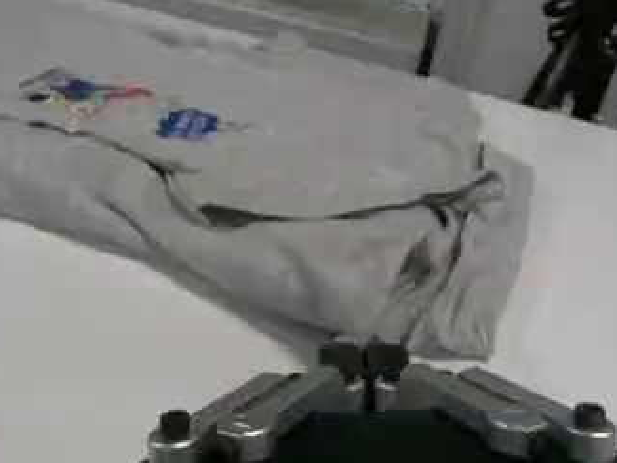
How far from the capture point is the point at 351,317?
23.6cm

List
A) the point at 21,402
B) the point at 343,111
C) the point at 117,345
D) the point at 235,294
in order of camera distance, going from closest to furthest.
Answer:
the point at 21,402 → the point at 117,345 → the point at 235,294 → the point at 343,111

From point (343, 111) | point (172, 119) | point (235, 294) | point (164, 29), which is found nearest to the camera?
point (235, 294)

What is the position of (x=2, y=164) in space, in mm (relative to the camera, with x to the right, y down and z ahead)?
(-145, -32, 308)

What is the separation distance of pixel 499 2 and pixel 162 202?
1212 mm

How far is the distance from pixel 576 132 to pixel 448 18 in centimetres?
80.8

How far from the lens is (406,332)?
240mm

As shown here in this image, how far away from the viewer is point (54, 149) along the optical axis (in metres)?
0.328

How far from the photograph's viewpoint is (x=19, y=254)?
0.827 ft

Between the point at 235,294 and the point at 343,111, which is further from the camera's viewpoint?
the point at 343,111

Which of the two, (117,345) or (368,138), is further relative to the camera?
(368,138)

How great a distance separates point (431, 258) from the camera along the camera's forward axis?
28.2cm

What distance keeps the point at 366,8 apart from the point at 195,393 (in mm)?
1091

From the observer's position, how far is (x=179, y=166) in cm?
32.5

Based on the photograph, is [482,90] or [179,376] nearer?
[179,376]

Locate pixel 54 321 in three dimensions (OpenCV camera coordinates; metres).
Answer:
(-0.086, 0.030, 0.220)

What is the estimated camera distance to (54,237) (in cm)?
26.7

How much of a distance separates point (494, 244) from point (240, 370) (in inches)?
6.08

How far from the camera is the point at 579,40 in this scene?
2.920 feet

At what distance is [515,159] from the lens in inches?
16.09

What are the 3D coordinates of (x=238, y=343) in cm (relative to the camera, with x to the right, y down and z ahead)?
(-2.4, 3.9, 22.5)

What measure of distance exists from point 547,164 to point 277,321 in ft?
0.909

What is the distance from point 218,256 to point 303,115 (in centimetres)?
20.4
